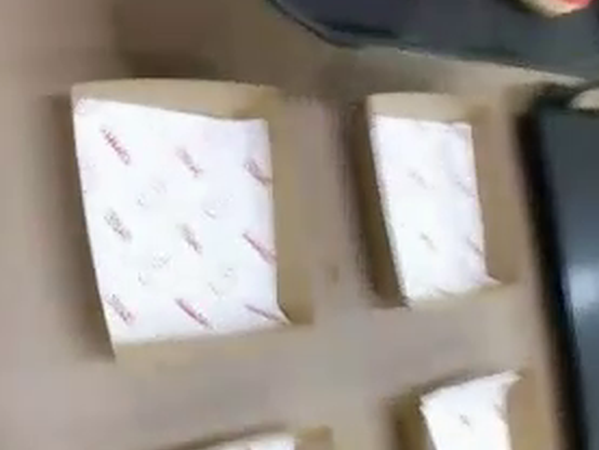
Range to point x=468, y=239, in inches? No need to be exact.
approx. 23 inches
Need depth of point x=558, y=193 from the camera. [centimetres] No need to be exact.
approx. 67 centimetres
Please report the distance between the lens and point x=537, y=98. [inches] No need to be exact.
approx. 26 inches
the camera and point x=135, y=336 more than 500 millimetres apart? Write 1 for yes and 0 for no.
0
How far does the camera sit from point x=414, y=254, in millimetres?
approx. 550 millimetres
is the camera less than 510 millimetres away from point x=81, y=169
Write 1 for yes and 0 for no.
1
